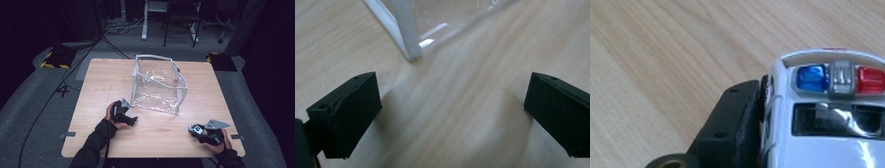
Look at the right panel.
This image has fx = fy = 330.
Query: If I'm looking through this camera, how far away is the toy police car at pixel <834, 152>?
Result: It's 6.9 cm away.
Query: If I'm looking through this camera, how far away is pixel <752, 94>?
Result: It's 8.8 cm away.
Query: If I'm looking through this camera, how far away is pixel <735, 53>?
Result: It's 13.3 cm away.
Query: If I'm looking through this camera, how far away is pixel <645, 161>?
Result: It's 11.6 cm away.
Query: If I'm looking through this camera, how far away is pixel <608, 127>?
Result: It's 12.5 cm away.
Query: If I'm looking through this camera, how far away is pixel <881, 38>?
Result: It's 12.6 cm away.
